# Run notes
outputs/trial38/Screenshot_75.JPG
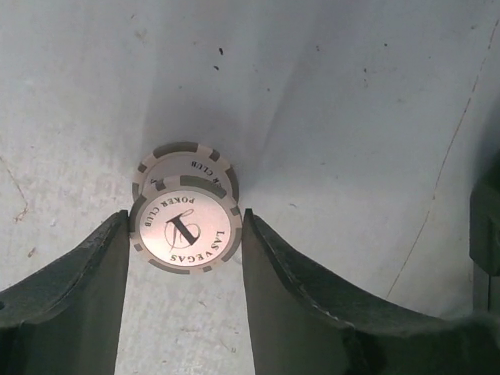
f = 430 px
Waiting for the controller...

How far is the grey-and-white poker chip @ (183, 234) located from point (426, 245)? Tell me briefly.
approx 9.9 centimetres
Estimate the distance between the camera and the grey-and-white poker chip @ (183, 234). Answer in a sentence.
The depth is 13.8 centimetres.
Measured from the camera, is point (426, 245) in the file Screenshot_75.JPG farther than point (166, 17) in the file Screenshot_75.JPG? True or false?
true
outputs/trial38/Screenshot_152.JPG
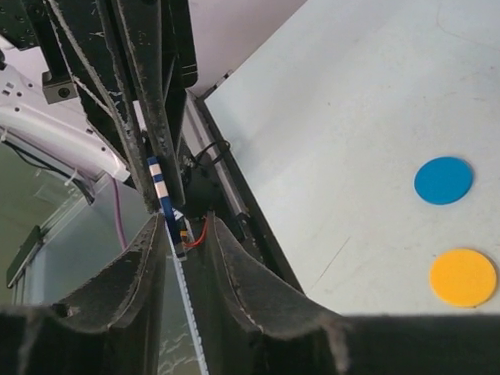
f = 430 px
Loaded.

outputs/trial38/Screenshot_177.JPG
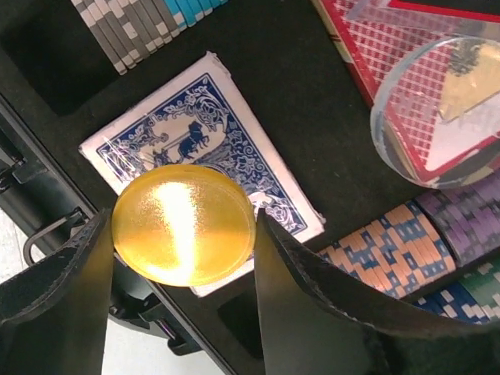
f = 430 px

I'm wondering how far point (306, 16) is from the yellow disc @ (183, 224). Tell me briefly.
About 9.1 centimetres.
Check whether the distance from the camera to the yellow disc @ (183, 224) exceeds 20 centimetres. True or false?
false
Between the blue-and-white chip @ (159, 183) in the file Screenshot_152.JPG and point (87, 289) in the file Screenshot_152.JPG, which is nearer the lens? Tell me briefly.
point (87, 289) in the file Screenshot_152.JPG
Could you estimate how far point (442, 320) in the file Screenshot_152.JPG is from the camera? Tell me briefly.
Looks like 3.7 centimetres.
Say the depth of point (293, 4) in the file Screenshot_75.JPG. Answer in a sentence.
It's about 13.4 centimetres away.
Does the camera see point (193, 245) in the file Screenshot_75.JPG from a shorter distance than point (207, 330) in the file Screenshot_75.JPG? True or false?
true
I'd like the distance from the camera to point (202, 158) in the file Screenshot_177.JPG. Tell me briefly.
17.5 centimetres from the camera.
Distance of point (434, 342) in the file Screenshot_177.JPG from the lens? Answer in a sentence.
Its depth is about 4.7 centimetres.
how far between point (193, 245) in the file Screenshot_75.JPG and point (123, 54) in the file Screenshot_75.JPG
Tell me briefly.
Just about 6.7 centimetres.
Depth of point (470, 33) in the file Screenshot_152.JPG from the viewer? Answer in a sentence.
The depth is 50.5 centimetres.
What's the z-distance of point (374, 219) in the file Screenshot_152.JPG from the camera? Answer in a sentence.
The depth is 47.1 centimetres.
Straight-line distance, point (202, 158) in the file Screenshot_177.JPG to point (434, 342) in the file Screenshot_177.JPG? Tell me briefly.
Somewhere around 13.6 centimetres.
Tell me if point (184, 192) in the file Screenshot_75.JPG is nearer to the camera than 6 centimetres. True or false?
false
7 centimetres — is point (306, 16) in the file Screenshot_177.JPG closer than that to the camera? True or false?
false
